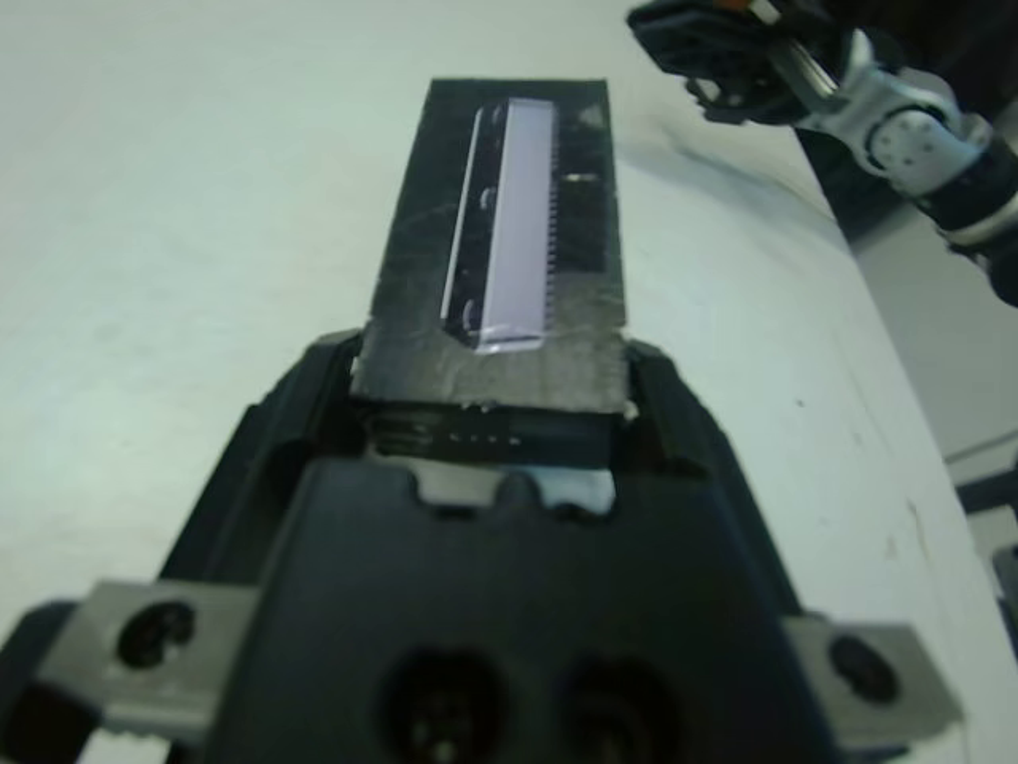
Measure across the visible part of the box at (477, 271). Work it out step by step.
Physical span ≈ 5.5 cm
Opposite edges: (380, 270), (621, 273)
Apparent span = √((621 − 380)² + (273 − 270)²) = 241 px
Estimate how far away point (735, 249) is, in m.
0.278
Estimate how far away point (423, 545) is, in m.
0.050
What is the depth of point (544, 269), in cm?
10.6
